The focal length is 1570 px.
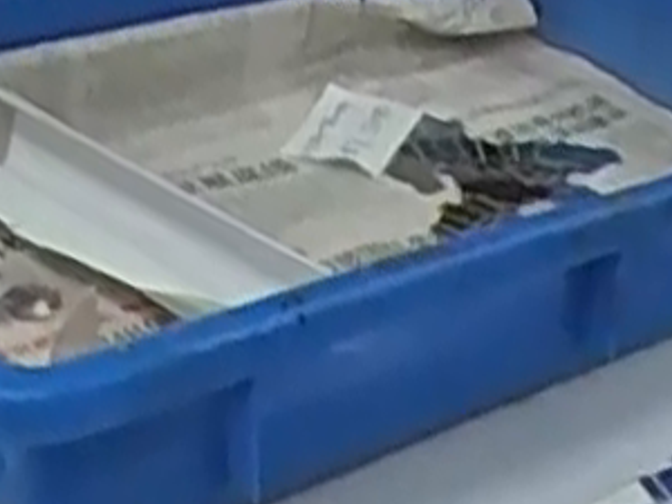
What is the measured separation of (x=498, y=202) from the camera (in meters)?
0.548

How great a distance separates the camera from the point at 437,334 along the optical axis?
15.84 inches

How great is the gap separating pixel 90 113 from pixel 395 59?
128 mm

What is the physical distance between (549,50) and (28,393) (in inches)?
14.52

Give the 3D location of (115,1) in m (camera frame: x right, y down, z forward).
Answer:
(-0.076, -0.087, 0.567)

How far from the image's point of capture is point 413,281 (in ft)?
1.227

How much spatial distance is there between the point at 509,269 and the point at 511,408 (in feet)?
0.185

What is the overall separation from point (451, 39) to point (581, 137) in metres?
0.076

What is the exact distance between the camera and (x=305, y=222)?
52.6 centimetres

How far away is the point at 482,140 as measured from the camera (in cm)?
58.3

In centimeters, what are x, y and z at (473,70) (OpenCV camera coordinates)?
(5.5, -7.2, 62.4)

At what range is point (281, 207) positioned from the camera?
53.1 centimetres

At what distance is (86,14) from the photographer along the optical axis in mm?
565

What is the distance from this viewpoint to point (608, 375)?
0.460m

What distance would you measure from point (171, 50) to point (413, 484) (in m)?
0.223

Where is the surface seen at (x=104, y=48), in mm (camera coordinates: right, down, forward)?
(-78, -69, 556)

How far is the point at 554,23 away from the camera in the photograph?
65.2 cm
